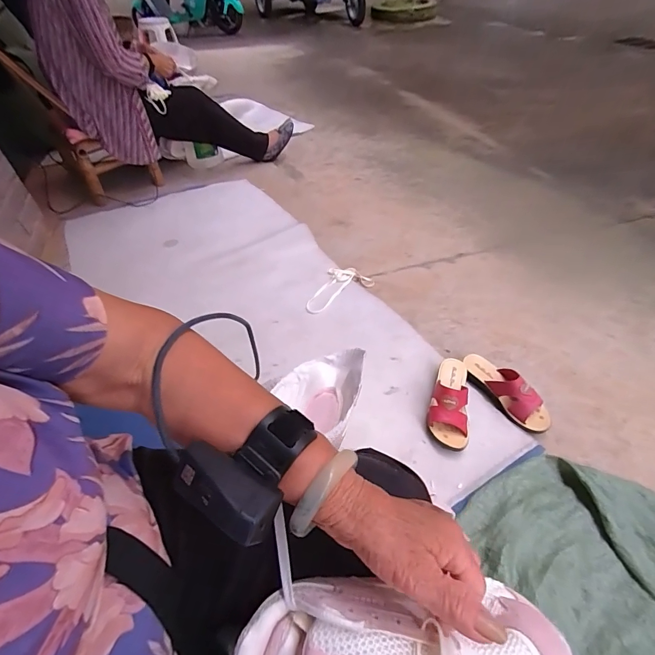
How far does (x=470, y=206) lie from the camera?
1532 millimetres

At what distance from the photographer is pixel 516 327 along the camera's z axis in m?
1.08

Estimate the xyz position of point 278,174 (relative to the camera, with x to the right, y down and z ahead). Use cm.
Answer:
(-22.7, -71.2, 178.3)

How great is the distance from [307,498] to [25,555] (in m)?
0.15

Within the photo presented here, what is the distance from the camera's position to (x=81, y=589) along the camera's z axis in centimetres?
20.8

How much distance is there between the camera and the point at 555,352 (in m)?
1.03

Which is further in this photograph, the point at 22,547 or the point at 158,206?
the point at 158,206

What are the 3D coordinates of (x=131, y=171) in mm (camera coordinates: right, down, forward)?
(-798, -638, 1561)

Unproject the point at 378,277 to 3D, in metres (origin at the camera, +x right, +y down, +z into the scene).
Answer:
(0.166, -0.163, 1.238)

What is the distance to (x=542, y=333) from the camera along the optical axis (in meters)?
1.07

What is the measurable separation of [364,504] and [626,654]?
652 mm

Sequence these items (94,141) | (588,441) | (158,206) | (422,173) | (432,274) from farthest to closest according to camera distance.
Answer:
(422,173), (158,206), (94,141), (432,274), (588,441)

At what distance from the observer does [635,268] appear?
4.136 feet

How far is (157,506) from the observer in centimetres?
32.6

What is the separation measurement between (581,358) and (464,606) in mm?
980

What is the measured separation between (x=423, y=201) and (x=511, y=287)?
580 mm

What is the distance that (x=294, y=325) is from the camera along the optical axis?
109.5cm

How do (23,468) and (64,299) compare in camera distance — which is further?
(64,299)

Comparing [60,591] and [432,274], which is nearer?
[60,591]

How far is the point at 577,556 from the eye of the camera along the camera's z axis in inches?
26.37

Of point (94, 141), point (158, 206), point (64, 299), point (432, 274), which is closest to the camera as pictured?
point (64, 299)

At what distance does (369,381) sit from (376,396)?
46 millimetres

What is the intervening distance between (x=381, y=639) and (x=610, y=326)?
1143 mm
